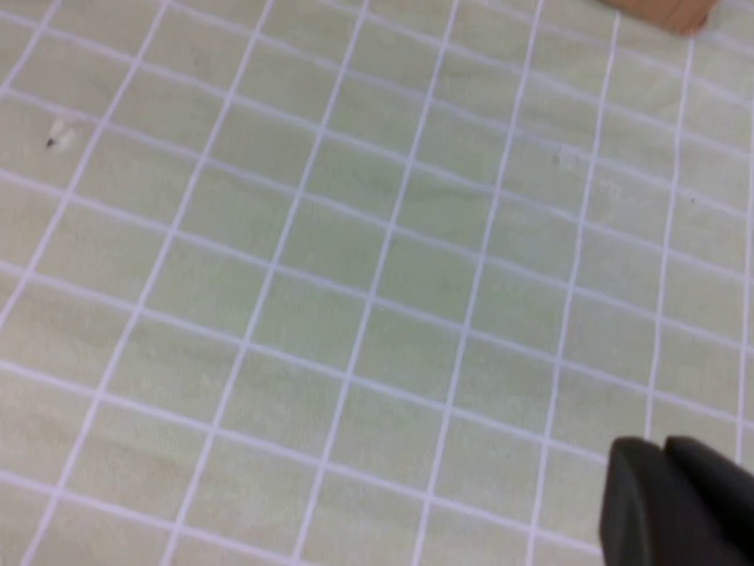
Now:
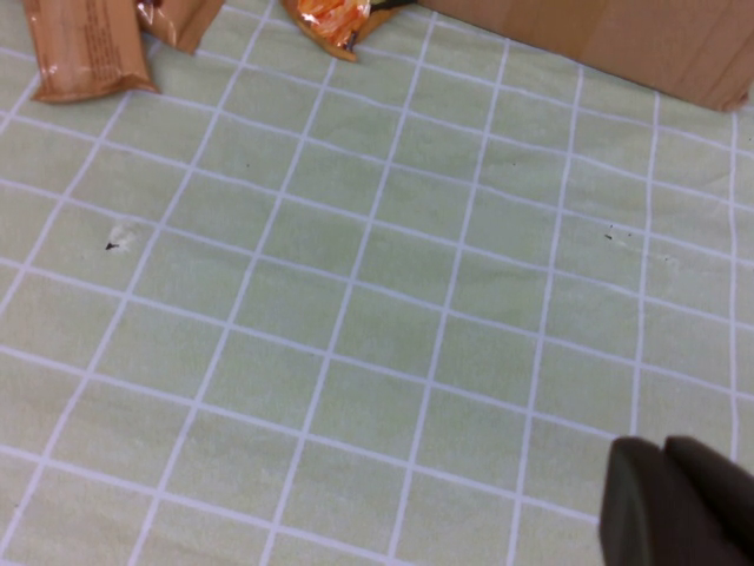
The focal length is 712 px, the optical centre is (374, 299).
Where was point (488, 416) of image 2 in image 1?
[425, 332]
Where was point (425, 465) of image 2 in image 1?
[362, 376]
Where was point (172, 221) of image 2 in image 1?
[116, 118]
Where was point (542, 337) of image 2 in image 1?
[483, 257]
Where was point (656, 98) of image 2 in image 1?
[617, 16]
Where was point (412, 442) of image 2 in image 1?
[351, 354]
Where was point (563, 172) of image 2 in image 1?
[518, 90]
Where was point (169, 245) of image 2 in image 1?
[110, 144]
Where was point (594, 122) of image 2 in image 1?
[554, 38]
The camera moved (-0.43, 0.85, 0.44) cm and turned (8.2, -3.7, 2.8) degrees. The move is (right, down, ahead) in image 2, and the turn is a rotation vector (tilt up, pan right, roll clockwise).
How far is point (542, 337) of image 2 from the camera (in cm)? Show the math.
Match in image 1: (483, 257)
Lens distortion: small
Corrected for the turn = (483, 257) rotated by (-8.2, 3.7, -2.8) degrees = (531, 353)
Disparity in y = 353 − 337 = 16 px
Pixels from centre = 353 − 299 = 54 px
Depth = (focal length × move down − pixels from centre × move ahead) ÷ disparity = (712 × 0.85 − 54 × 0.44) ÷ 16 = (605.2 − 23.76) ÷ 16 = 581.44 ÷ 16 = 36.3 cm
